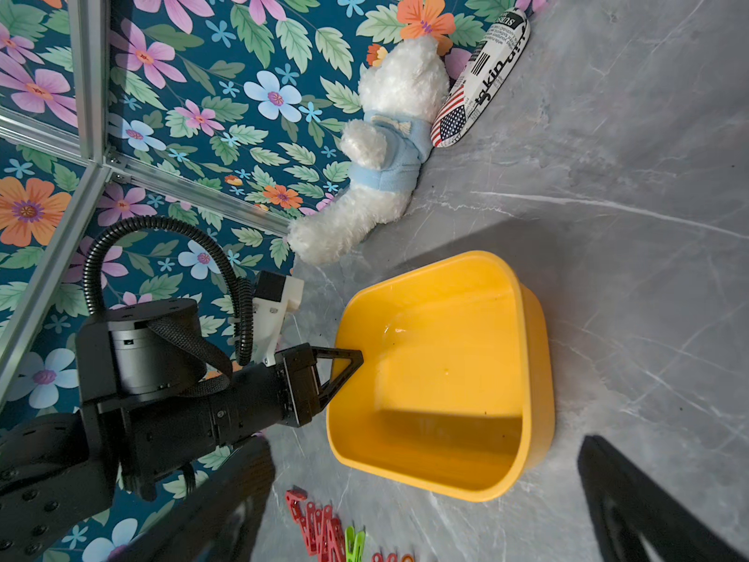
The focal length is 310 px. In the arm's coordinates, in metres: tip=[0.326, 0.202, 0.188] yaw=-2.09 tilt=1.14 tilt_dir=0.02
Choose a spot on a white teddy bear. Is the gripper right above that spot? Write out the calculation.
White teddy bear: at (402, 90)
Where the gripper would land: (629, 443)
Offset right in the image ≈ -0.124 m
Offset up in the image ≈ 0.351 m
Image right, in the arm's axes = (cos(yaw), sin(yaw)) = (cos(-2.09), sin(-2.09)) = (-0.496, -0.868)
Image up, in the arm's axes = (-sin(yaw), cos(yaw)) = (0.868, -0.496)
Move = offset right · image right + offset up · image up = -0.124 · (-0.496, -0.868) + 0.351 · (0.868, -0.496) = (0.366, -0.066) m
Target = tip + move = (0.326, 0.202) + (0.366, -0.066) = (0.692, 0.136) m
Length of the move = √(0.366² + (-0.066)²) = 0.372 m
Lined up (within 0.02 m)? 0.372 ≥ 0.02, so no
